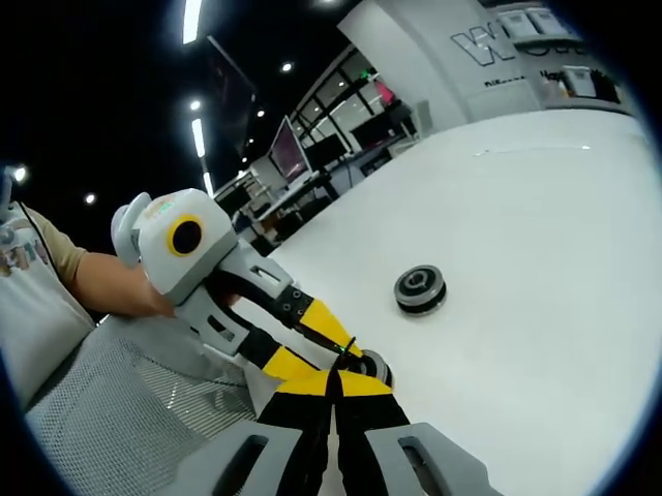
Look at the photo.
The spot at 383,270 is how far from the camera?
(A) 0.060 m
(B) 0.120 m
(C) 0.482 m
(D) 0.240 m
(D) 0.240 m
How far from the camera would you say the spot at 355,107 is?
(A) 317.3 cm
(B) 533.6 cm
(A) 317.3 cm
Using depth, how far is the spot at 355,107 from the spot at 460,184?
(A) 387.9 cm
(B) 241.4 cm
(A) 387.9 cm
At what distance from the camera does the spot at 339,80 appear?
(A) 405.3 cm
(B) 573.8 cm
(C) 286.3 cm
(C) 286.3 cm
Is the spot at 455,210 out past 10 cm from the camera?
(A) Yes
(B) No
(A) Yes
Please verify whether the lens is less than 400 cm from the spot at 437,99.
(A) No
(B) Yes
(B) Yes
